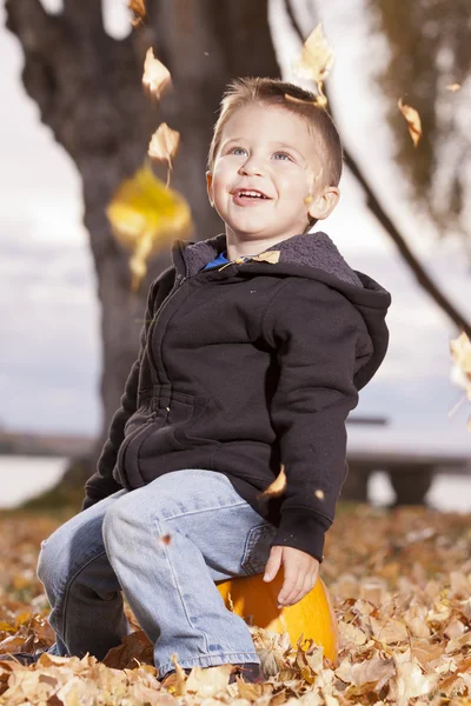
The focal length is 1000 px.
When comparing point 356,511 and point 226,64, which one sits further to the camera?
point 356,511

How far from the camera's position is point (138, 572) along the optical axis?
270 centimetres

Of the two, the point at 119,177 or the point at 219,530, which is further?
the point at 119,177

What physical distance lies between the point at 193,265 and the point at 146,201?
4512 millimetres

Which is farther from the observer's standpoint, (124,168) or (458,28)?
(458,28)

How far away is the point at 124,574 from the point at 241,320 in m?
0.77

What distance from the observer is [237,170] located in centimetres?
292

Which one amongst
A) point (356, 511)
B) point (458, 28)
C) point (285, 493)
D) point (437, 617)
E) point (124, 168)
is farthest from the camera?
point (458, 28)

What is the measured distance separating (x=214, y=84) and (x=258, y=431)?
5911 mm

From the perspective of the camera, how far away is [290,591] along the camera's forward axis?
2.61 m

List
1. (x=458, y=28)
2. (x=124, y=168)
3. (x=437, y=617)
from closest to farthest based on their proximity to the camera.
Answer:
(x=437, y=617) < (x=124, y=168) < (x=458, y=28)

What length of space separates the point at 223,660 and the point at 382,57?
38.3 ft

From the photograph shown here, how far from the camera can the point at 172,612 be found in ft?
8.77

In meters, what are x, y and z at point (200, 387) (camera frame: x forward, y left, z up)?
(2.83, 0.10, -0.10)

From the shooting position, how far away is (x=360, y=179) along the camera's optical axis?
8898 millimetres

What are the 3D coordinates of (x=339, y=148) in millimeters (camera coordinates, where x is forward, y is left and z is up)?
(3109, -324, 634)

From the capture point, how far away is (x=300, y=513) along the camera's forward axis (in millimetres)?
2613

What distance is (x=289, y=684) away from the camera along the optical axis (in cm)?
271

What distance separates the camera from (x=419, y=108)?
12852 mm

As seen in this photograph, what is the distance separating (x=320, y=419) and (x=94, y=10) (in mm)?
6691

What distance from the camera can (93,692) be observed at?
8.43 ft

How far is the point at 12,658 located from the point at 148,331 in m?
1.09

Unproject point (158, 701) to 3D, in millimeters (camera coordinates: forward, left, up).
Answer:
(2477, 191, -864)
